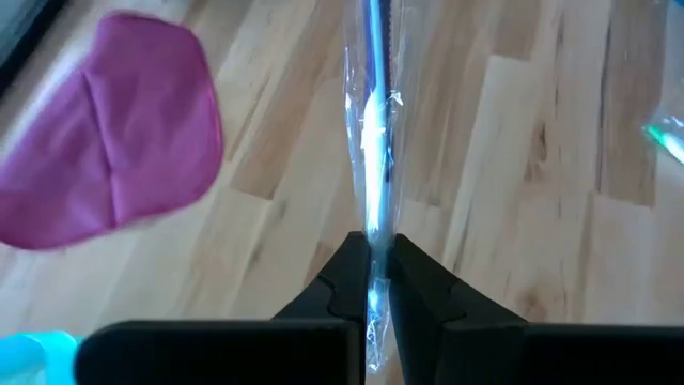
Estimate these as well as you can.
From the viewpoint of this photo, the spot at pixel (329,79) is 30 cm away.
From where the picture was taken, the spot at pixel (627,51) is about 28 cm away.
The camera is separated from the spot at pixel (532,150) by 26 cm.
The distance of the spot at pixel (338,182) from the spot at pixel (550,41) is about 22 cm.
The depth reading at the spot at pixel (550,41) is 29 cm.
